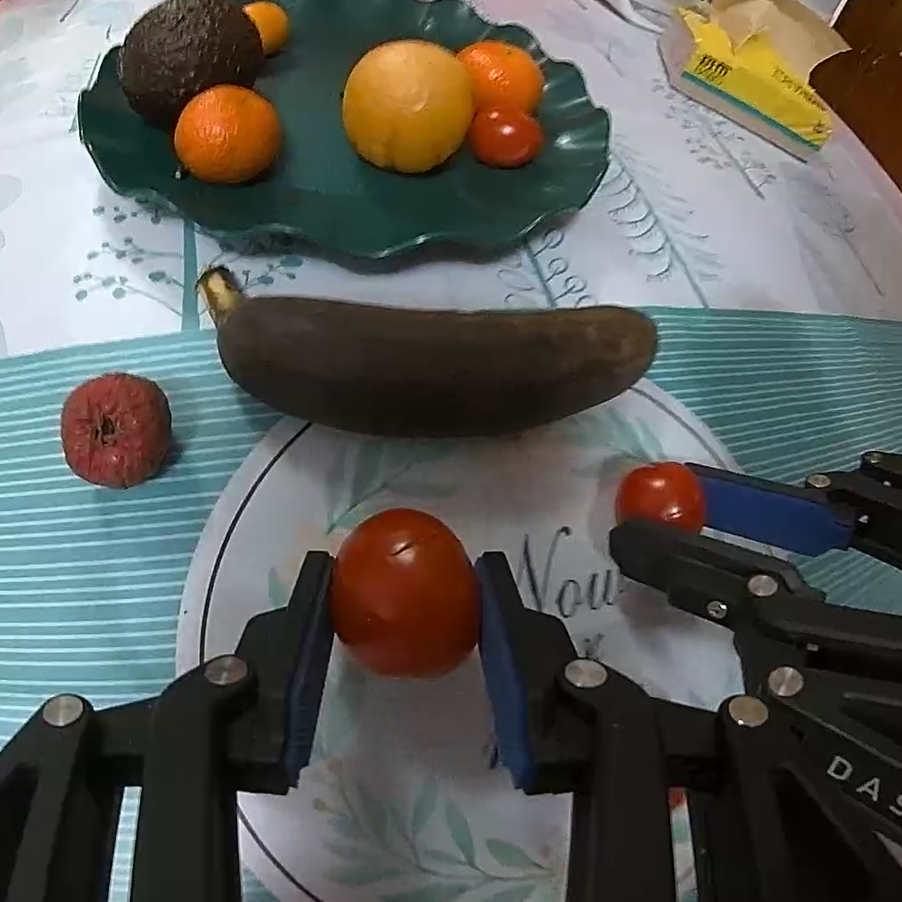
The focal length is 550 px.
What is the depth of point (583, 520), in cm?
15.9
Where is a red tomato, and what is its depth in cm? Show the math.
Position in the image: (401, 581)
Opposite edges: (330, 593), (479, 593)
Span in pixels = 479 - 330 = 149 px
Actual span ~ 3.1 cm
Distance from the camera = focal length * actual span / span in pixels = 550 * 3.1 / 149 = 11.4 cm
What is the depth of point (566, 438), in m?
0.17
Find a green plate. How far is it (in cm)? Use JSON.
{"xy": [322, 195], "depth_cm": 19.3}
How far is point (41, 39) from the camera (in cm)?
24.4
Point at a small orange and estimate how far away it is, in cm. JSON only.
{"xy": [228, 127], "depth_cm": 16.2}
